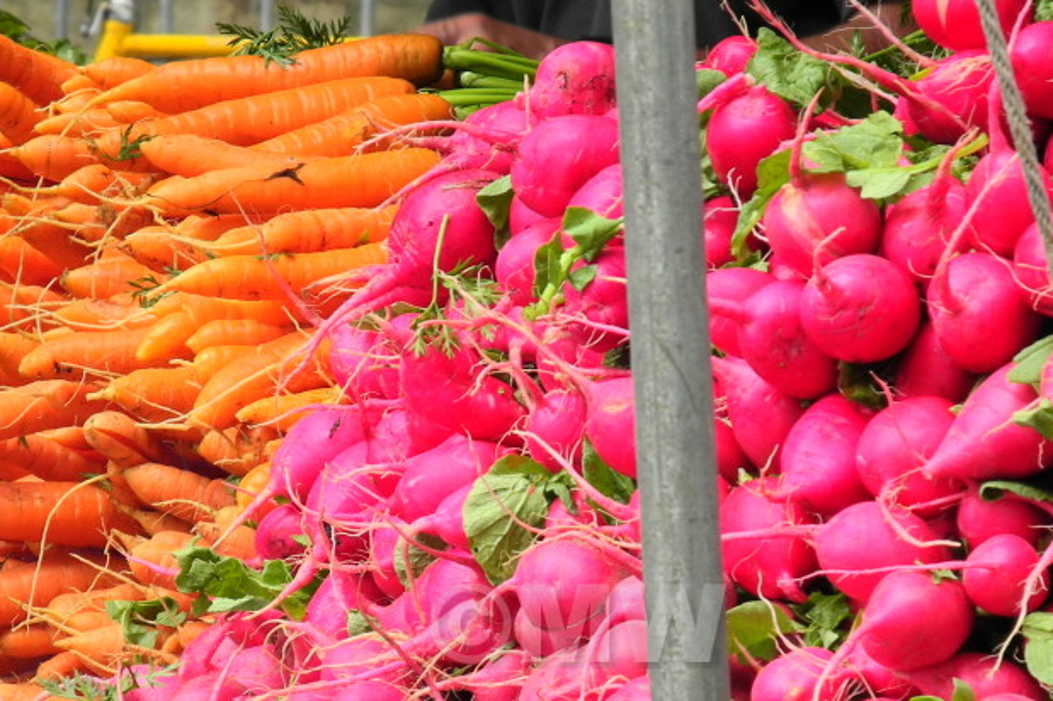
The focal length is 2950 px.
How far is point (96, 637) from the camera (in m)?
1.64
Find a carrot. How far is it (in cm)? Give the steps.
Position in the image: (279, 74)
Opposite edges: (94, 101), (439, 51)
Size in the image = √((439 - 94)² + (101 - 51)²) = 349 px
Actual size ≈ 20.2 cm
Distance from the camera = focal length × actual size / size in the image = 2950 × 20.2 / 349 = 170.7 cm
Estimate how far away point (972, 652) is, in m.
1.14
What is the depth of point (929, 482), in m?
1.14
